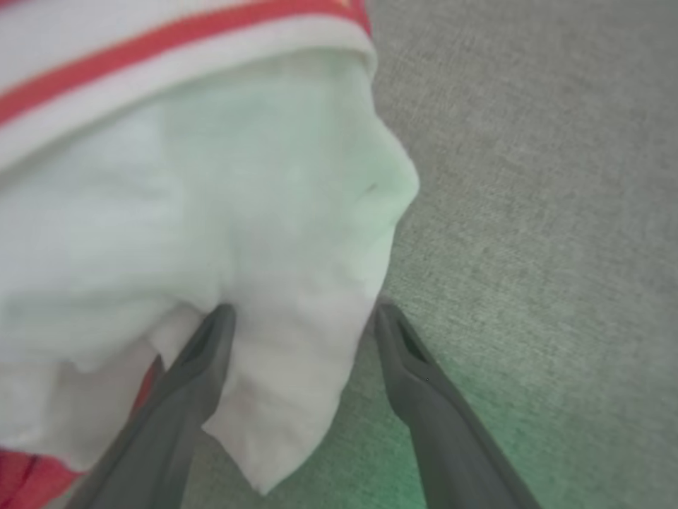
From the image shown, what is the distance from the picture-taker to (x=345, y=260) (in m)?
0.098

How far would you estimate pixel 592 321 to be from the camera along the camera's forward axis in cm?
11.1

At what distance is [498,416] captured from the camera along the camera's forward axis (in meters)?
0.101

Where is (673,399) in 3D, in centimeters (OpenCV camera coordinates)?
(9.8, 4.3, 11.0)

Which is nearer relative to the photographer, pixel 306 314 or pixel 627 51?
pixel 306 314

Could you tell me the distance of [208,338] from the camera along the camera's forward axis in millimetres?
85

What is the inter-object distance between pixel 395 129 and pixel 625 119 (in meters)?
0.084

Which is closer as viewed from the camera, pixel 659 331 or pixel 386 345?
pixel 386 345

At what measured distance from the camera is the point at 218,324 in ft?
0.292

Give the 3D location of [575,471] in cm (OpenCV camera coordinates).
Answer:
(6.4, 5.9, 10.2)

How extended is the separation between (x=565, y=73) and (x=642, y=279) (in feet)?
0.249

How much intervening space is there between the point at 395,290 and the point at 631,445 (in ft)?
0.260

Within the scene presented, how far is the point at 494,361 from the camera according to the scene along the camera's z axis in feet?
0.343

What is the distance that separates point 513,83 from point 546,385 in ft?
0.326

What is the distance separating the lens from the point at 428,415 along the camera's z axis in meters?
0.074

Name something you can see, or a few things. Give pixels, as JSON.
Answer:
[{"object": "white sleeve", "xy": [126, 213]}]

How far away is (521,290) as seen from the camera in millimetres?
110

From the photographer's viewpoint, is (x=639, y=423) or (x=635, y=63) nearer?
(x=639, y=423)
